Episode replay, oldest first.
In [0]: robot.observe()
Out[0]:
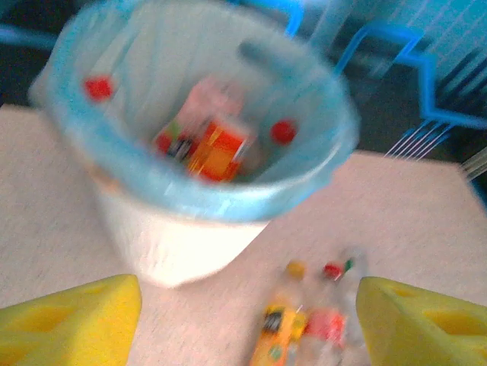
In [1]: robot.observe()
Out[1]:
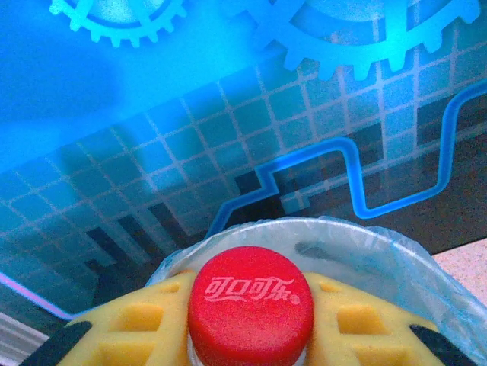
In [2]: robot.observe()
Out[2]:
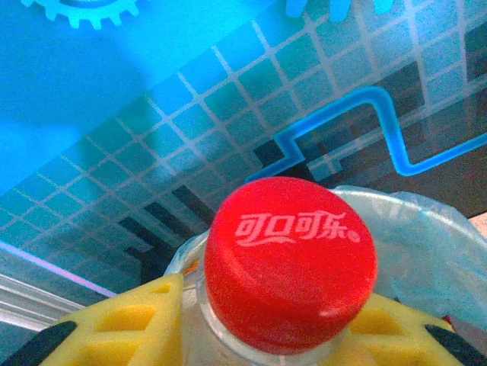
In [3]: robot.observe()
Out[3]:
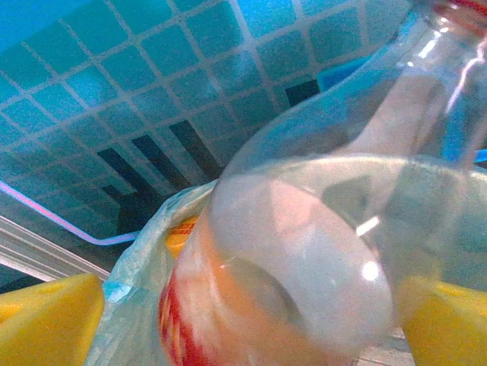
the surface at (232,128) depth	10.6 in
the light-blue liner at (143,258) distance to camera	6.4 in
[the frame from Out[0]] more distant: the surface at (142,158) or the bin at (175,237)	the bin at (175,237)
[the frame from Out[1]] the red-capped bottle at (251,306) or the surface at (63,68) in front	the red-capped bottle at (251,306)
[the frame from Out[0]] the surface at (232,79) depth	15.8 in
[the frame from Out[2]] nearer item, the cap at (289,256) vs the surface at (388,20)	the cap at (289,256)
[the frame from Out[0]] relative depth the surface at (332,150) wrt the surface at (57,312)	7.1 in
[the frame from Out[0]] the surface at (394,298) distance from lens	2.9 in
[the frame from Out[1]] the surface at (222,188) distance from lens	13.7 in
